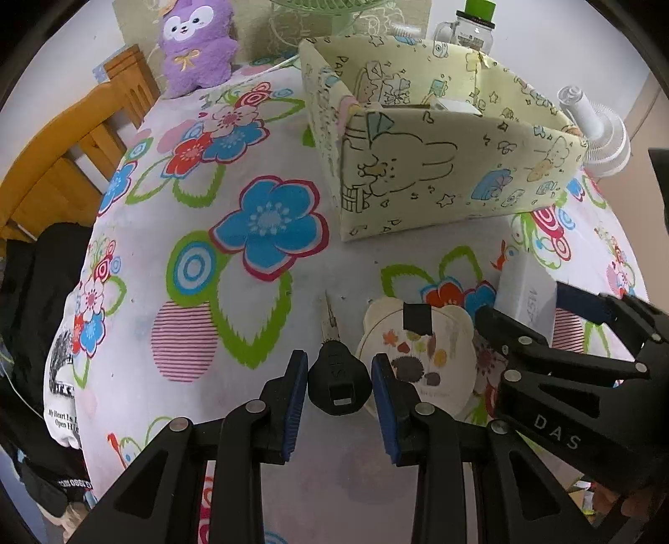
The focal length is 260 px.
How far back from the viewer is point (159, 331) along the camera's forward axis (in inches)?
5.82

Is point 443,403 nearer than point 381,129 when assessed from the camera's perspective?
No

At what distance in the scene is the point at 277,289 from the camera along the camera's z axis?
0.158m

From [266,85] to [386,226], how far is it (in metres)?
0.301

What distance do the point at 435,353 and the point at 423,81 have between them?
0.246 m

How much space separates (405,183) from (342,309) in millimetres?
81

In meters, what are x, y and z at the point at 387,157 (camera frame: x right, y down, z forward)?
(0.022, -0.060, 0.101)

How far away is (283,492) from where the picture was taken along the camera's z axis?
11.5cm

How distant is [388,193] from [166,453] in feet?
0.478

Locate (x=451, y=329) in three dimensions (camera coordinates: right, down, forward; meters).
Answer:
(0.068, 0.022, 0.141)

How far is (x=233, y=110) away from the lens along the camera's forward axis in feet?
0.790

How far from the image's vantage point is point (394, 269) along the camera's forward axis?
16.3cm

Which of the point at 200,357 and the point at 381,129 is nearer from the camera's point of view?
the point at 381,129

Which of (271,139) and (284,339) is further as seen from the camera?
(271,139)

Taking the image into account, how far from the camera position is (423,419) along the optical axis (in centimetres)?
7.0

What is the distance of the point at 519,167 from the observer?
4.53 inches

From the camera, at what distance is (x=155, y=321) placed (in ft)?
0.493

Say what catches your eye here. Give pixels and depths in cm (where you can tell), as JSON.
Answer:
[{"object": "wooden chair", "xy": [70, 142]}, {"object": "purple plush", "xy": [196, 45]}, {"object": "round cream bear-shaped tin", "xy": [422, 364], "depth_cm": 13.4}, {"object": "pale yellow cartoon-print fabric box", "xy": [452, 176], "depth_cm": 11.9}, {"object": "charger", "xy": [527, 293], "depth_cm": 12.2}, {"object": "jar", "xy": [472, 29]}]
